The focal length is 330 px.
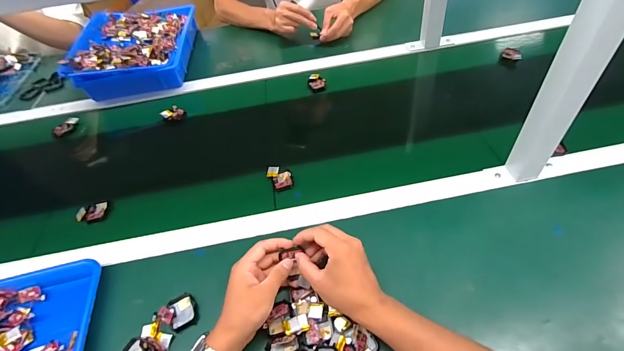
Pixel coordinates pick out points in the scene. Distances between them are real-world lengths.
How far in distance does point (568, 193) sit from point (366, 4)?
71.2cm

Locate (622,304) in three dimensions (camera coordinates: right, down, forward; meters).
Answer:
(0.396, 0.164, 0.398)

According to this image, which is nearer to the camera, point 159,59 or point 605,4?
point 605,4

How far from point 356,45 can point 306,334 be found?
2.538 ft

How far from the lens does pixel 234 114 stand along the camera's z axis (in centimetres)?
78.6

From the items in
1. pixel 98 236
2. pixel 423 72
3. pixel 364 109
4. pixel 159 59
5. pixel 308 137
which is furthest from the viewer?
pixel 308 137

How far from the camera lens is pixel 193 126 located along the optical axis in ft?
2.595

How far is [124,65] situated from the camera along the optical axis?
0.769m

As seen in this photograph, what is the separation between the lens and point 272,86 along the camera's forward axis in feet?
2.625

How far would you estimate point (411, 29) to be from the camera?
93.8cm

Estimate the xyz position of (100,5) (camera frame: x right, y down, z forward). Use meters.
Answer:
(-1.342, -1.088, 2.207)

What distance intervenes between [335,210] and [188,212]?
0.348 metres

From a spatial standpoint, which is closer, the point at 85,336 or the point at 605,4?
the point at 605,4

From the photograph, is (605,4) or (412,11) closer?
(605,4)

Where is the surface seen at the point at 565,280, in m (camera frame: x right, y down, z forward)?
(0.340, 0.140, 0.424)

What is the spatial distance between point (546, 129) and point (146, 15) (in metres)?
1.004

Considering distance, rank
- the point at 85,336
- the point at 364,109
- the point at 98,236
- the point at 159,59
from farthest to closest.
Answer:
the point at 364,109 → the point at 159,59 → the point at 98,236 → the point at 85,336

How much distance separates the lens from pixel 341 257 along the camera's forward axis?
39.3cm

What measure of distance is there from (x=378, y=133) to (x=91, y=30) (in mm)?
847

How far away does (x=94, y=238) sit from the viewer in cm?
60.5

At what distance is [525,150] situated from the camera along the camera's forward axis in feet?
1.610

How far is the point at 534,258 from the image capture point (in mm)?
448

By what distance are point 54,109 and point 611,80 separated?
5.575ft
